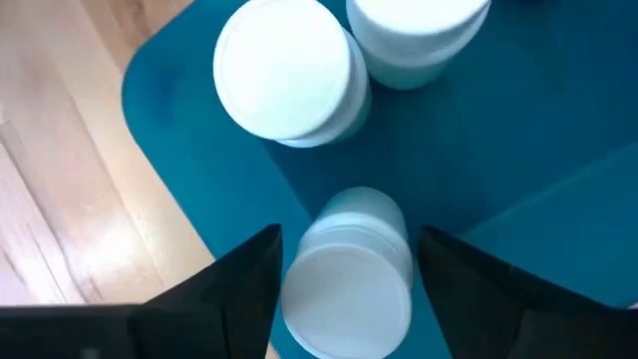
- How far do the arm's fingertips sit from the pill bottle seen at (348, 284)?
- 32 millimetres
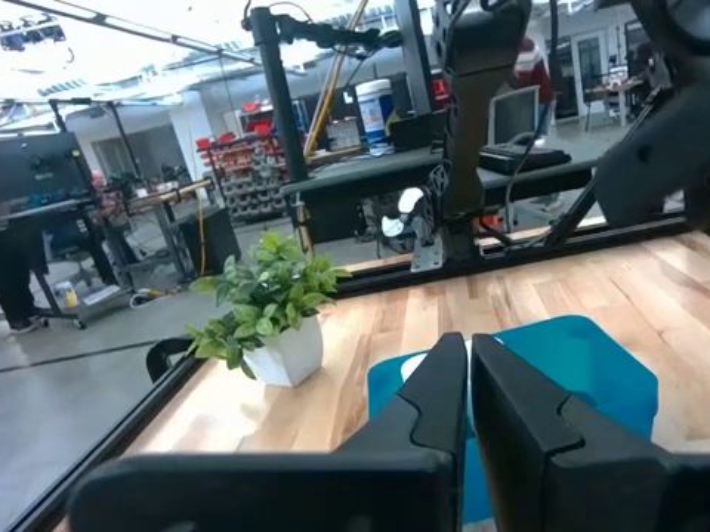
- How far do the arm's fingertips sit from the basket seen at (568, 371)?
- 285 millimetres
